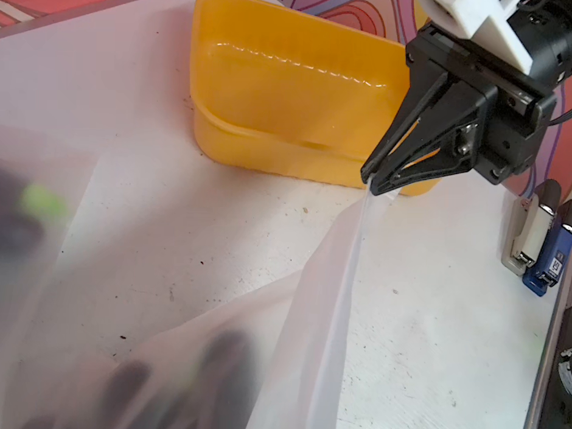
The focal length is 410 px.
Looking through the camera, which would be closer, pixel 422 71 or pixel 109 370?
pixel 422 71

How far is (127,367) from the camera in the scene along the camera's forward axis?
12.87 inches

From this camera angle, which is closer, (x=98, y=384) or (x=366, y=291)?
(x=98, y=384)

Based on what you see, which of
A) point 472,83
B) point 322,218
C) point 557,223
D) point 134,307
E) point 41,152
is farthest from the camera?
point 557,223

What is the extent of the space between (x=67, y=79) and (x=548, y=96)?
18.67 inches

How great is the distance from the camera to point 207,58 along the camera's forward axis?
570mm

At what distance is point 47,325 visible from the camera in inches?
12.83

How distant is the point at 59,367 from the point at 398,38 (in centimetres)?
67.0

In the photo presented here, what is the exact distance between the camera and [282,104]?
1.874 feet

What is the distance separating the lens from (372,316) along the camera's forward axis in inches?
16.99

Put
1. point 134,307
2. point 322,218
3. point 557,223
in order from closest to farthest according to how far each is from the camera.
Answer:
1. point 134,307
2. point 322,218
3. point 557,223

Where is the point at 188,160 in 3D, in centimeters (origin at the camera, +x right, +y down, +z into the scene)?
(-11.0, -5.6, 46.7)

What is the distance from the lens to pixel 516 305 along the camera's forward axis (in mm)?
509

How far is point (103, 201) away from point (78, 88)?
0.152 metres

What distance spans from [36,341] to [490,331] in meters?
0.464

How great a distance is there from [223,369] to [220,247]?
4.56 inches

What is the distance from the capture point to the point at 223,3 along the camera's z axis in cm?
56.4

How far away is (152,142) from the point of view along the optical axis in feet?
1.526

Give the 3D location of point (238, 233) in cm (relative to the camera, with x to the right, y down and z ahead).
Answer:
(-5.0, 2.0, 43.4)

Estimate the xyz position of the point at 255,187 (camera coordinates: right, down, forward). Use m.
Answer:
(-0.034, -0.028, 0.478)

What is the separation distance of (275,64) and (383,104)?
0.585ft

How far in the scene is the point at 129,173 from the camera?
433 millimetres

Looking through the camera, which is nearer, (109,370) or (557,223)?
(109,370)
